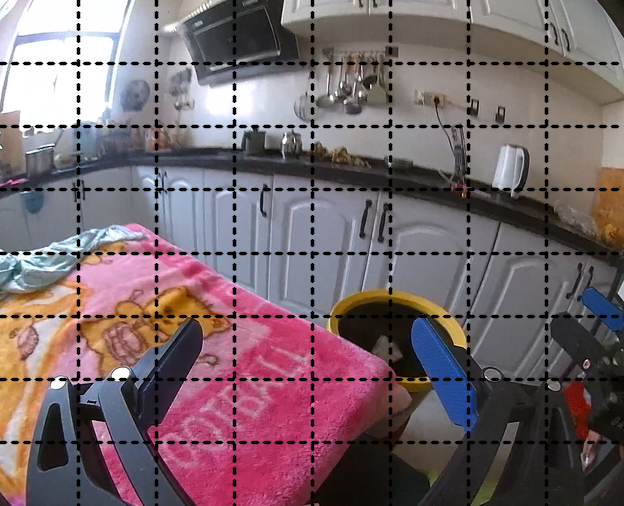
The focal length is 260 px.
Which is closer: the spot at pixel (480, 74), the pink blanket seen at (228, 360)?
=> The pink blanket seen at (228, 360) is nearer the lens.
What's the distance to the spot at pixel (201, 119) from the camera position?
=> Around 168.1cm.
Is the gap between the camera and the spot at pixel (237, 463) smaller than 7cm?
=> no
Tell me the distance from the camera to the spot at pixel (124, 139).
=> Maybe 157.8cm.
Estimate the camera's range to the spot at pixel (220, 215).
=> About 110.0cm from the camera.
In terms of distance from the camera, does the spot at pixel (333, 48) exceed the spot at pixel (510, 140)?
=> yes
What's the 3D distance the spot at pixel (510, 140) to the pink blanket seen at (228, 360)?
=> Around 140.3cm, point to point.
